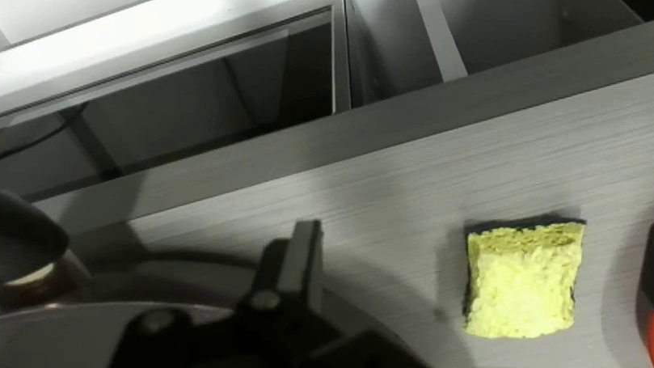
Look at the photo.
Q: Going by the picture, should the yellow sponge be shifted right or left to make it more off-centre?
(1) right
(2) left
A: (1) right
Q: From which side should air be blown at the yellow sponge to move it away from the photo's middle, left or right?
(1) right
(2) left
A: (2) left
